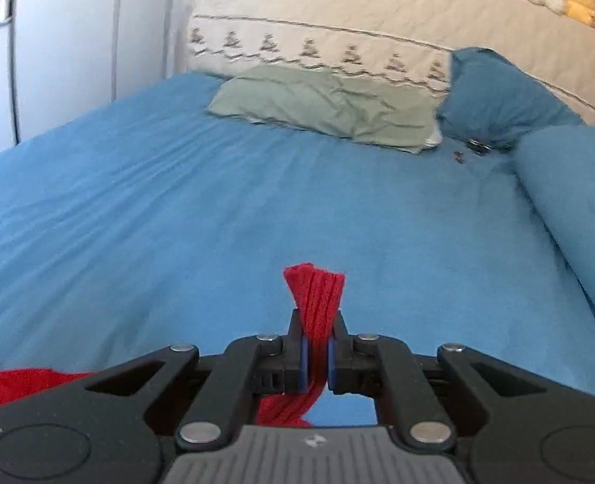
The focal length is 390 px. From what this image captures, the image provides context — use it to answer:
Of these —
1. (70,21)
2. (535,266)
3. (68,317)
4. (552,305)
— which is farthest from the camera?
(70,21)

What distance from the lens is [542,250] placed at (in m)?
0.599

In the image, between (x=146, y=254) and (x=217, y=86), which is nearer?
(x=146, y=254)

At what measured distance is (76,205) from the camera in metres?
0.556

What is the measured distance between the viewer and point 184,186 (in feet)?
2.198

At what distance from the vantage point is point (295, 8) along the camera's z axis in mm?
1196

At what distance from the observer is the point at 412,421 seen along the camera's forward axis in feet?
0.195

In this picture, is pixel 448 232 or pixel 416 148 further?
pixel 416 148

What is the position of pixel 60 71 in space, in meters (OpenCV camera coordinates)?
(-0.725, -0.507, 0.935)

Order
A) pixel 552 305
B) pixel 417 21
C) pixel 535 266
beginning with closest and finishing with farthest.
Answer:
pixel 552 305, pixel 535 266, pixel 417 21

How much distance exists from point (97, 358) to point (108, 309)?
7.1 cm

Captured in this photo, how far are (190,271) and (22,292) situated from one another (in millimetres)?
218

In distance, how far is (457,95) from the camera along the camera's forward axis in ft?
3.618

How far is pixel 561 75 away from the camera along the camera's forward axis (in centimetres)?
103.5

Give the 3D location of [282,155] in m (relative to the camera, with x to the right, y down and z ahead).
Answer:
(-0.034, -0.194, 0.861)

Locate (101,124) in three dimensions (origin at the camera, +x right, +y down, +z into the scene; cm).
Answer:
(-50.2, -29.3, 86.6)

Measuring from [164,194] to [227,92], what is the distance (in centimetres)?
53.9

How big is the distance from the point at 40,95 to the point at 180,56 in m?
0.704

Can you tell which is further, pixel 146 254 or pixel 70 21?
pixel 70 21

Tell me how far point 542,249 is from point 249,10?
4.067 ft

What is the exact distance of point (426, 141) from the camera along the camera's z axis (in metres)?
0.925

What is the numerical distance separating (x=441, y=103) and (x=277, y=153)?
2.160ft

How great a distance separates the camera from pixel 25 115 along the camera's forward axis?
33.67 inches
